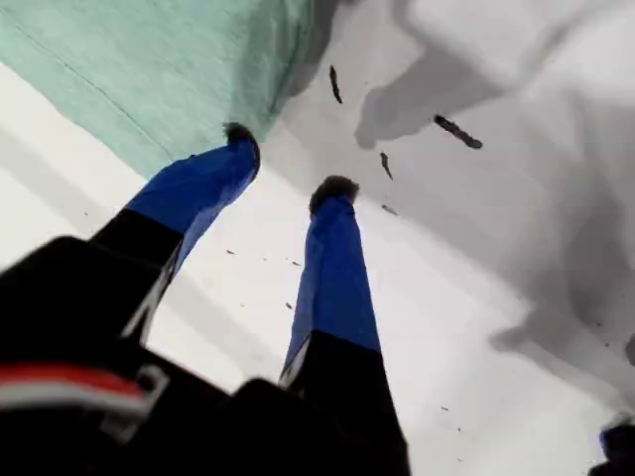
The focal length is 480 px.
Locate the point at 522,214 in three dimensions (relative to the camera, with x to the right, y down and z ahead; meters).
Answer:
(0.072, -0.008, 0.169)

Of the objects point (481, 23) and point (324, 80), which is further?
point (324, 80)

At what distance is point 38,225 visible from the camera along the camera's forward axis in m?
0.315

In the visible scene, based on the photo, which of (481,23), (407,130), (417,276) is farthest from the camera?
(417,276)

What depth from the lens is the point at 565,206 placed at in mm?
161

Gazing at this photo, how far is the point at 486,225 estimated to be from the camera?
17.7 cm

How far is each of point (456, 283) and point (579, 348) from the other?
0.167ft

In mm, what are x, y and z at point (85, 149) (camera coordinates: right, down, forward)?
(-118, -46, 252)

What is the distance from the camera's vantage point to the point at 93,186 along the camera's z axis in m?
0.267

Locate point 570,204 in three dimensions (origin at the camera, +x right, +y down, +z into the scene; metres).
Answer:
(0.083, -0.011, 0.160)

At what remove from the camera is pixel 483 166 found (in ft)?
0.544

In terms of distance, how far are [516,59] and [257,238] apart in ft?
0.443

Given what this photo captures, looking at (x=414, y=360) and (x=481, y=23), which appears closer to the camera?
(x=481, y=23)

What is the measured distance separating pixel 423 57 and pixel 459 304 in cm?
10.0

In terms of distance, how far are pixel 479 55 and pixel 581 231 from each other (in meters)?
0.068

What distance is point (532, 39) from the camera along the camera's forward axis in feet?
0.459

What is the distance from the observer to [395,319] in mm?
222

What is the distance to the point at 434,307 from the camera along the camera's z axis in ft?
0.684

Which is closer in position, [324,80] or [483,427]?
[324,80]

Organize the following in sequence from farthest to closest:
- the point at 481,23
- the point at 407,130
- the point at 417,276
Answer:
the point at 417,276 > the point at 407,130 > the point at 481,23

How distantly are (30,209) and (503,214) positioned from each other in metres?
0.281

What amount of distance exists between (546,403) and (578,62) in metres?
0.143

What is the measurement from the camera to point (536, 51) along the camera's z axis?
0.462ft
